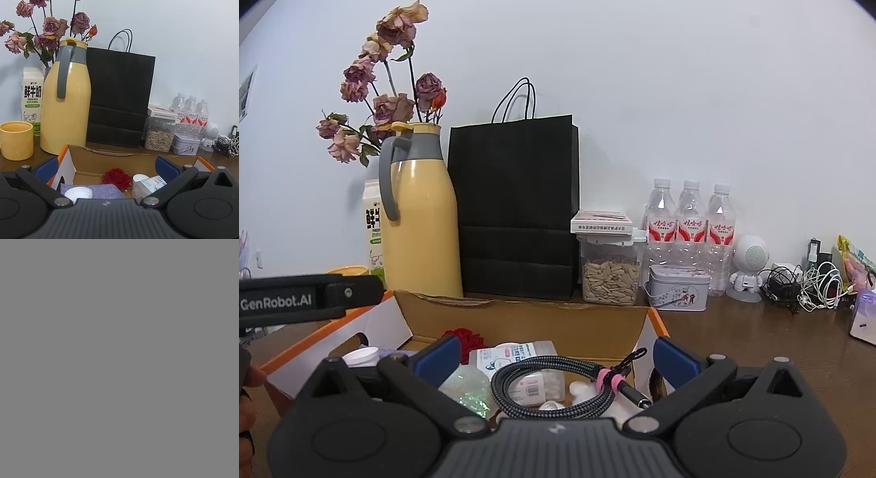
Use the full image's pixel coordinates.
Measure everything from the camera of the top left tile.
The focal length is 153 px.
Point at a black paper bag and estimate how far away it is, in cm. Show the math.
Location: (120, 99)
Edges: (108, 145), (121, 51)
Size in pixels = √((121 - 108)² + (145 - 51)²) = 95 px
Real size ≈ 32.8 cm
Depth = focal length × real size / size in pixels = 153 × 32.8 / 95 = 52.8 cm
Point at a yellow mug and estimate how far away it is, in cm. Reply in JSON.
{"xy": [15, 140], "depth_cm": 31.0}
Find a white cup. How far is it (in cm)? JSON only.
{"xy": [78, 193], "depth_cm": 20.2}
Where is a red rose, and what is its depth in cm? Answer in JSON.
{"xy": [117, 176], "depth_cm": 28.7}
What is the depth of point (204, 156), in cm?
51.9
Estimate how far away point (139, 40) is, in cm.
55.7
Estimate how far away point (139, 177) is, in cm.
30.9
